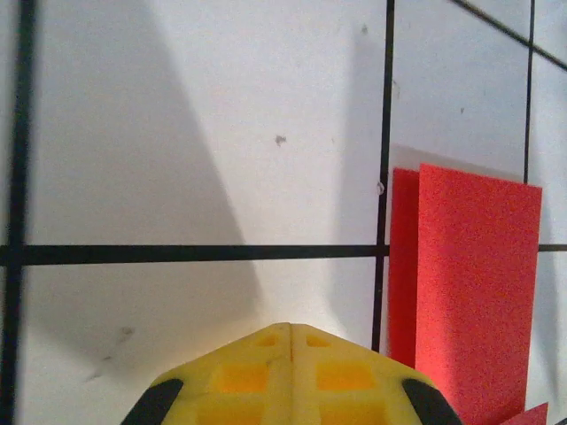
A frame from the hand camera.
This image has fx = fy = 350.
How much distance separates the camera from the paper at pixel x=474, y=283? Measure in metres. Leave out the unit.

0.141

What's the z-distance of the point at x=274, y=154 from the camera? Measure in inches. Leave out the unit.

3.8

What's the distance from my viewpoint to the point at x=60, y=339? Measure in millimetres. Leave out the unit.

71

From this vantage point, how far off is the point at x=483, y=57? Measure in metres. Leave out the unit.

0.150

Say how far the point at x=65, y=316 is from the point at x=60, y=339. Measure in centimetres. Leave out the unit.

0.5

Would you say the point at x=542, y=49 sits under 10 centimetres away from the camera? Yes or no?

no

